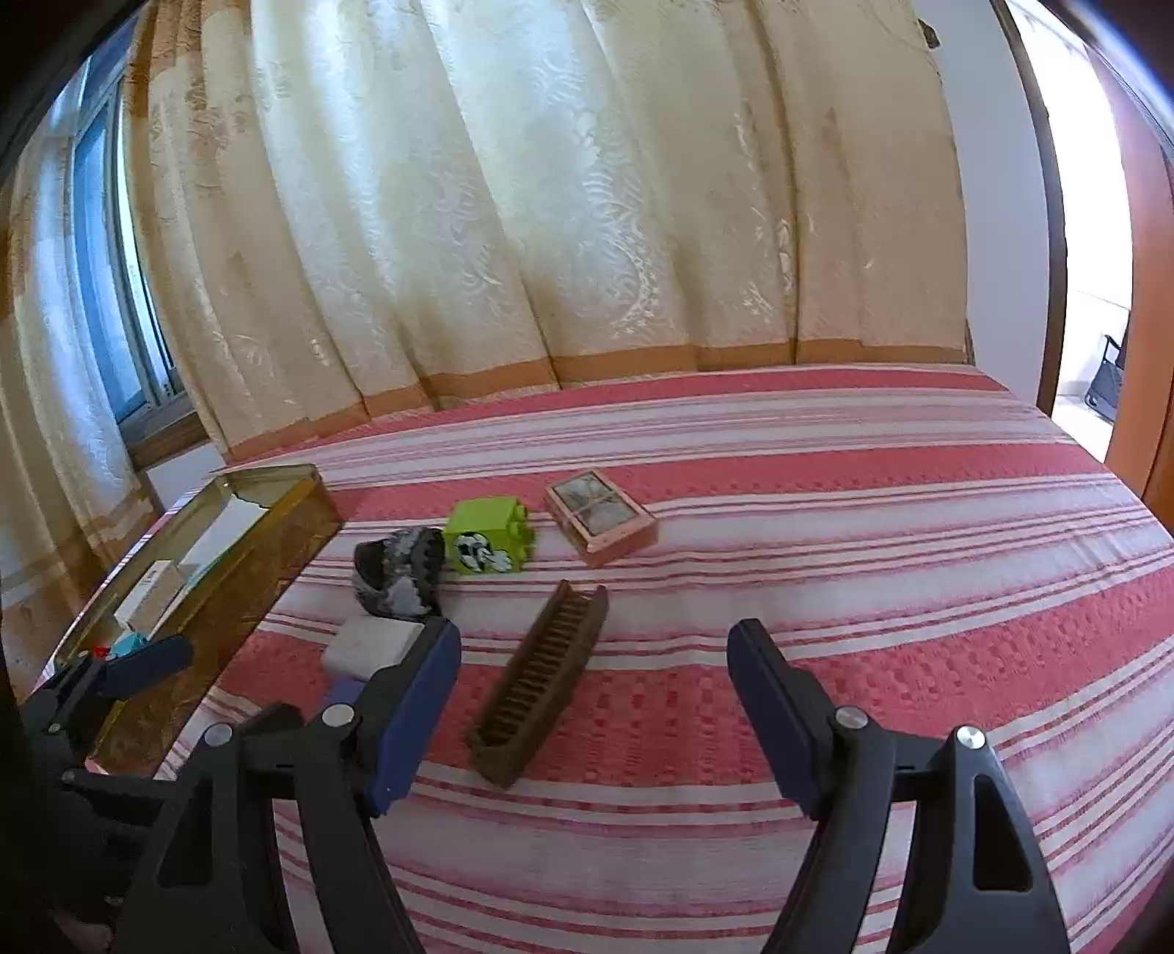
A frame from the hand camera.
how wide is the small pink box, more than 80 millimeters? No.
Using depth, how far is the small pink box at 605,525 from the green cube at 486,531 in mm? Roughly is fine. About 63 millimeters, straight-line.
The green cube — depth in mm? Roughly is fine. I'd estimate 230 millimeters.
